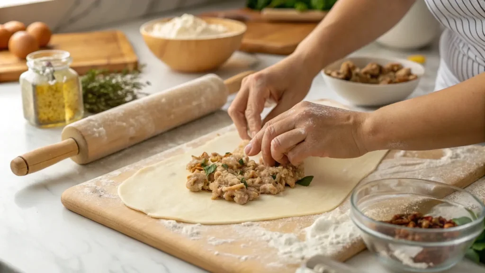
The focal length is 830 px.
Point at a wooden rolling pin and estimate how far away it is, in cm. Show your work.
Pixel: (132, 123)
Endpoints: (10, 168), (250, 73)
Size in the image = √((250 - 10)² + (168 - 73)²) = 258 px
True size ≈ 36.7 cm
Distance = focal length · true size / size in the image = 830 · 36.7 / 258 = 118.1 cm
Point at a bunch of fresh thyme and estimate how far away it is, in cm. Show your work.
Pixel: (110, 89)
Endpoints: (82, 95), (148, 81)
Size in the image = √((148 - 82)² + (95 - 81)²) = 67 px
True size ≈ 10.6 cm
Distance = focal length · true size / size in the image = 830 · 10.6 / 67 = 131.3 cm
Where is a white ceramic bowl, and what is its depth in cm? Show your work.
Pixel: (372, 90)
Endpoints: (326, 84), (418, 82)
Size in the image = √((418 - 326)² + (84 - 82)²) = 92 px
True size ≈ 14.4 cm
Distance = focal length · true size / size in the image = 830 · 14.4 / 92 = 129.9 cm
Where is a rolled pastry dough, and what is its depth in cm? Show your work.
Pixel: (201, 208)
Endpoints: (120, 195), (380, 161)
Size in the image = √((380 - 120)² + (195 - 161)²) = 262 px
True size ≈ 33.0 cm
Distance = focal length · true size / size in the image = 830 · 33.0 / 262 = 104.5 cm
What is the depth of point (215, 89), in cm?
128.7
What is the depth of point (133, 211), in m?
1.000
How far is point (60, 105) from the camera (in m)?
1.228
